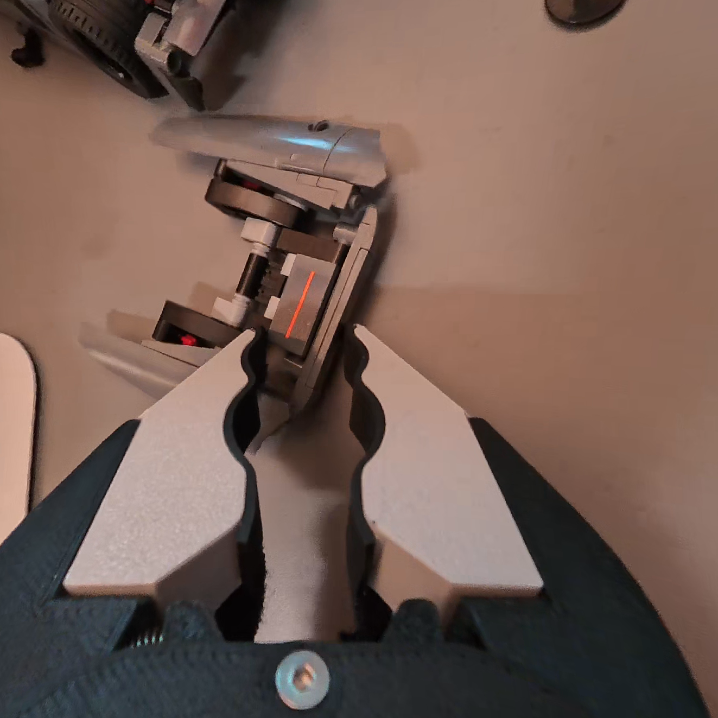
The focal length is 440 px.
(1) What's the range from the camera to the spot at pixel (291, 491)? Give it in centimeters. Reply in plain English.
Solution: The range from the camera to the spot at pixel (291, 491) is 15.8 cm.
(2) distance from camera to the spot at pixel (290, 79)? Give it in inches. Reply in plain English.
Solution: From where the picture was taken, the spot at pixel (290, 79) is about 7.0 in away.
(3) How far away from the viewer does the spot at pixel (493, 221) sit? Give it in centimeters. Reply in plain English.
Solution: The spot at pixel (493, 221) has a depth from the camera of 15.4 cm.
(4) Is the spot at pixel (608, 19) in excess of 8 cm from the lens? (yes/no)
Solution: Yes
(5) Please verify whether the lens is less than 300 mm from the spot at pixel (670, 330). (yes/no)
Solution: Yes
